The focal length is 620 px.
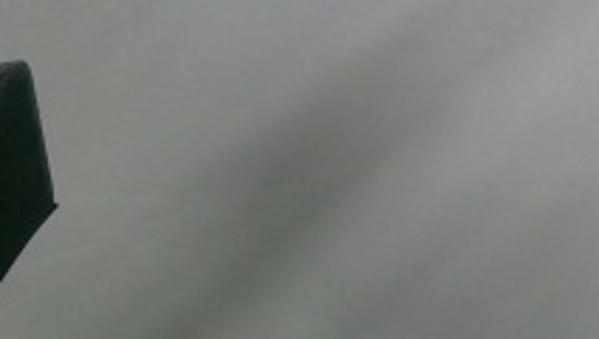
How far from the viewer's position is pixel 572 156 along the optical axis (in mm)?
155

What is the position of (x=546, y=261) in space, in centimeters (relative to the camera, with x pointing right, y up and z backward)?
(6.5, -2.4, -16.1)

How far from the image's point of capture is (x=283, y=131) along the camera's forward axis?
152 mm

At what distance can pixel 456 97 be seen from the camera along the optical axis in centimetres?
15.1

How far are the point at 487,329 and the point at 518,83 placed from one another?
0.065 meters

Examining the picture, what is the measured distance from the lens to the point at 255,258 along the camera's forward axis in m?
0.159

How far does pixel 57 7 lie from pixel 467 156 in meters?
0.107

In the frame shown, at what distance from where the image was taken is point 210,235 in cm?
15.8

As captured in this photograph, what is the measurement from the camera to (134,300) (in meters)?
0.161

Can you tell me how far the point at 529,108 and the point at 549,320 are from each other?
5.7cm

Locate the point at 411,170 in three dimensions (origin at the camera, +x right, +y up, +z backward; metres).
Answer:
(0.028, 0.000, -0.155)

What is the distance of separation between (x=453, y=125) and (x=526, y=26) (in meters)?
0.030

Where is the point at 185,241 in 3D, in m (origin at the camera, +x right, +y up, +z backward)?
(-0.029, -0.018, -0.158)

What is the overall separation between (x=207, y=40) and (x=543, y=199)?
94 millimetres

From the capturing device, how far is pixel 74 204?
15.5cm

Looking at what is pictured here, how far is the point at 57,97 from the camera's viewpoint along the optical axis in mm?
150

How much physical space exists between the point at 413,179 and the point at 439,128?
14mm

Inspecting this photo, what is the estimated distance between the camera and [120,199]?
0.155m
